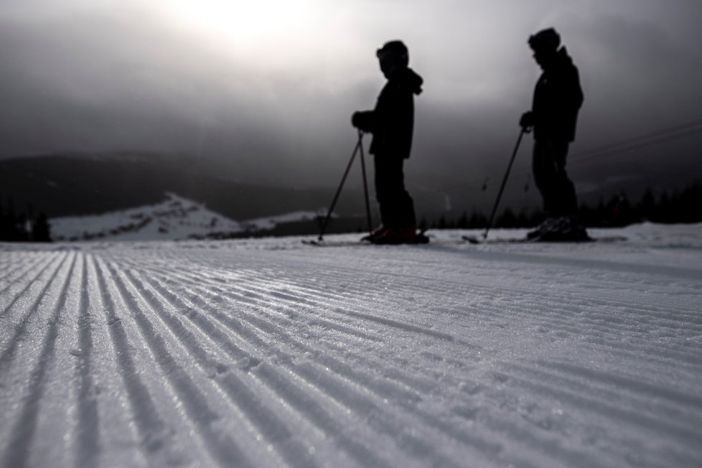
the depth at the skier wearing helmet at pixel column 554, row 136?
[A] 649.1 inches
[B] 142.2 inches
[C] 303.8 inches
[B]

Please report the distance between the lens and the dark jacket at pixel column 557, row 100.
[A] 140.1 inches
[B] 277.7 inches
[A]

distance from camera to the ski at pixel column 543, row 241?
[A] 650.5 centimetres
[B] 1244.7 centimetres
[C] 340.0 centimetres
[C]

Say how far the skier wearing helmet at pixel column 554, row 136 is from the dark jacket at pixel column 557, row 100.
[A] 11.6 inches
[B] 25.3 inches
[A]

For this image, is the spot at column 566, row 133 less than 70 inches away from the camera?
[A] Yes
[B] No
[B]

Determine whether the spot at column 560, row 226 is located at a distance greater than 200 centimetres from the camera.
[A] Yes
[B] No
[A]

